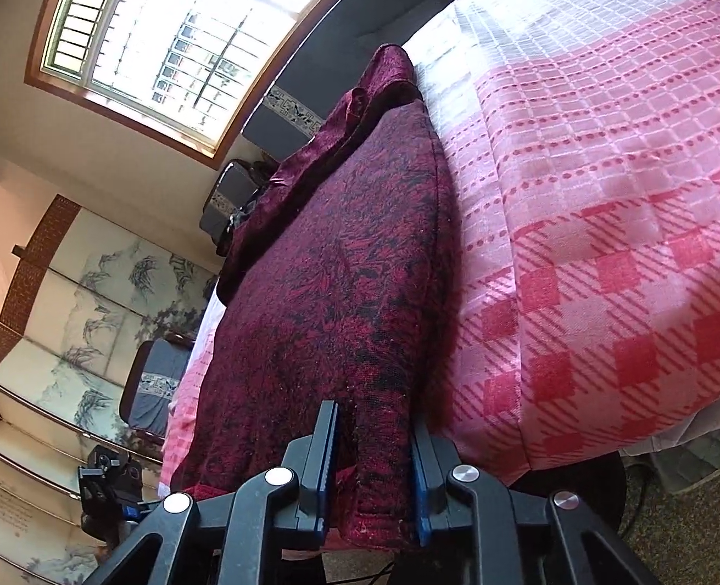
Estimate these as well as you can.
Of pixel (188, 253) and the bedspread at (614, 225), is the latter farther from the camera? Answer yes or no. No
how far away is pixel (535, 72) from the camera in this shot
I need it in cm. 14.1 cm
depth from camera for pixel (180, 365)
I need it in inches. 64.4 in
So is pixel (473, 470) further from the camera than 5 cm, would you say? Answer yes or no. Yes
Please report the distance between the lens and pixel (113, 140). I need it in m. 1.561 m
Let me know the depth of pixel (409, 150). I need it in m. 0.199 m
